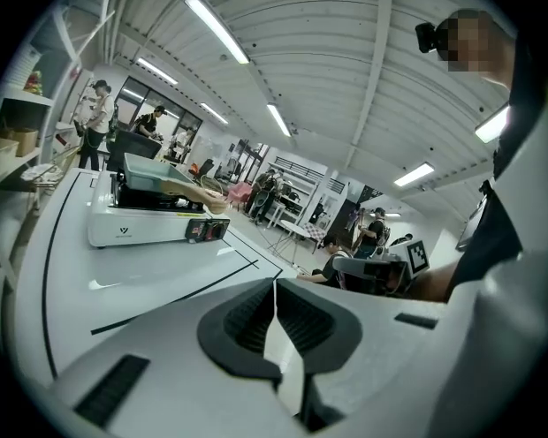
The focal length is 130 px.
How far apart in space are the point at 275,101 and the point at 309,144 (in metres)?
1.654

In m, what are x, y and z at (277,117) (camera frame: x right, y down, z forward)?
(0.082, -2.190, 2.448)

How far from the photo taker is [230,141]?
4.478 m

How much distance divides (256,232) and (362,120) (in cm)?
290.1

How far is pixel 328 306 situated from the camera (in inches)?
2.48

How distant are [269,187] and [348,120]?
2300 millimetres

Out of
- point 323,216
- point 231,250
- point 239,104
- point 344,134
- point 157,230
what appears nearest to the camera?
point 157,230

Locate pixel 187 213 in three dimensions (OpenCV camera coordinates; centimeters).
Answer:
(-20.5, -1.3, 28.5)

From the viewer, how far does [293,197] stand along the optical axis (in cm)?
397.0

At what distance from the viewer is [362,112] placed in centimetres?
139.9

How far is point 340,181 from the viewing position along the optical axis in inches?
167.19

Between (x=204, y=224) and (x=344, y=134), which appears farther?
(x=344, y=134)

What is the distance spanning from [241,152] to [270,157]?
110.6 cm

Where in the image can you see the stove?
(139,227)

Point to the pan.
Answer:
(151,172)

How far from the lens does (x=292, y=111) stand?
2519 millimetres

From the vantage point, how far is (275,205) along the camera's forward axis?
3.707 m

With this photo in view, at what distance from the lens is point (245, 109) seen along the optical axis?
10.326 feet

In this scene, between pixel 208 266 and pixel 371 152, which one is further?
pixel 371 152
